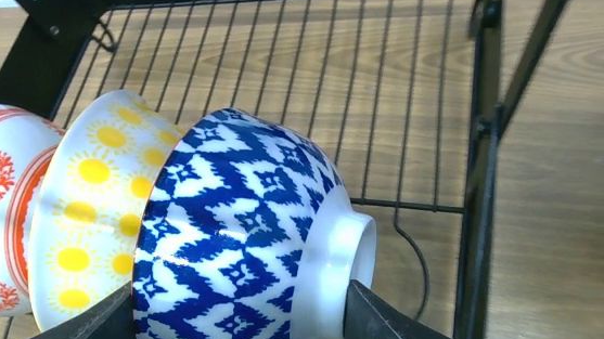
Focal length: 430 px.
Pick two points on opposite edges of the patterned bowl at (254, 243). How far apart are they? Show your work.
Actual span ≈ 6.6 cm
Edges: (142, 228), (344, 302)
Apparent span = √((344 − 142)² + (302 − 228)²) = 215 px
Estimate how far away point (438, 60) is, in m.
0.267
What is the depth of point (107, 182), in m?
0.153
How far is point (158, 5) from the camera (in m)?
0.322
